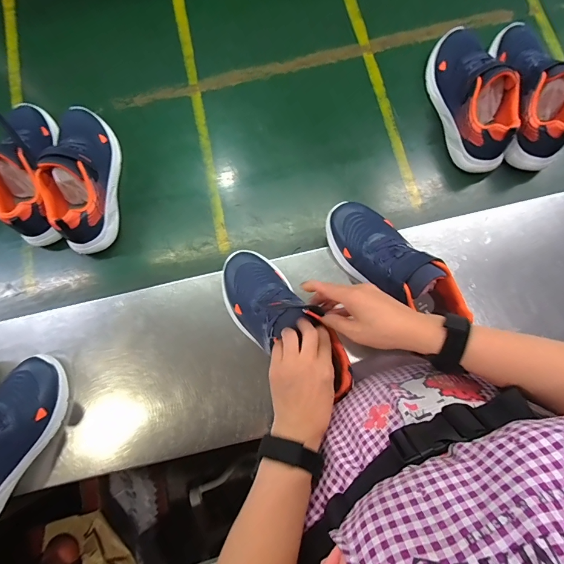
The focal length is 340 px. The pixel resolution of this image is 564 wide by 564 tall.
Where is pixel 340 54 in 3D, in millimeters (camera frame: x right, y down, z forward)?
(117, -456, 687)

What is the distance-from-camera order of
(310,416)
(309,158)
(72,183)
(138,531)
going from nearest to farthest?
(310,416)
(72,183)
(309,158)
(138,531)

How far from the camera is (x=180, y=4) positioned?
0.728 metres

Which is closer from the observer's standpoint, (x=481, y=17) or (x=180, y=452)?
(x=180, y=452)

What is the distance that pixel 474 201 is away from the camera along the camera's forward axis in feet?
2.065

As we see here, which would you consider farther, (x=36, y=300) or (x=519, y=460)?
(x=36, y=300)

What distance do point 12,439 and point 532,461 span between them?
589 millimetres

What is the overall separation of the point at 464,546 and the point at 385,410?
0.163m

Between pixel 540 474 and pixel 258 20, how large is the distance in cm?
84.3

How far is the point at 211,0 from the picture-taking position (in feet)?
2.427

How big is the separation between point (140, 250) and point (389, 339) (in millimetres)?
454

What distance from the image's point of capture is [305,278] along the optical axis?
1.826 ft

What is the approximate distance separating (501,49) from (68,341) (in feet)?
3.038

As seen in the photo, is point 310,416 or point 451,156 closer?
point 310,416

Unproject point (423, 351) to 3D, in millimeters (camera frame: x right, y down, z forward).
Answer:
(147, 72, 355)

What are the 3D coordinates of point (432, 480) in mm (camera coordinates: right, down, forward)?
(103, 135, 234)

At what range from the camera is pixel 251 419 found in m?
0.523

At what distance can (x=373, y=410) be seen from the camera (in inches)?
14.33

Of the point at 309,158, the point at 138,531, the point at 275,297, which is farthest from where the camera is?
the point at 138,531

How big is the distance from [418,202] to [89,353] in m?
0.613

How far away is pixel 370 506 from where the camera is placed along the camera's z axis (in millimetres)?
234

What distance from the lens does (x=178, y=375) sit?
544mm

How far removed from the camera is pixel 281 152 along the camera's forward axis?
66.5cm
